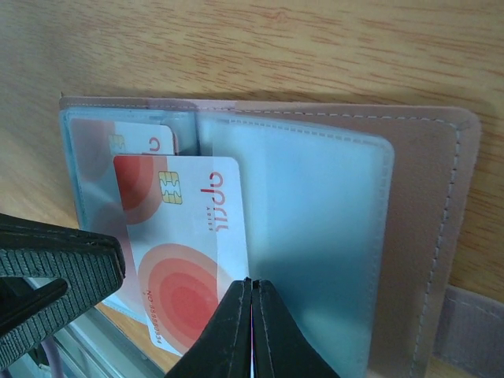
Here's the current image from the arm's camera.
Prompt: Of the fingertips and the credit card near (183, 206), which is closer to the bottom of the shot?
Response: the fingertips

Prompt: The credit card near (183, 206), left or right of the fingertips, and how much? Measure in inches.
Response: 1 in to the left

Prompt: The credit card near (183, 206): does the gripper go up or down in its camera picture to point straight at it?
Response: up

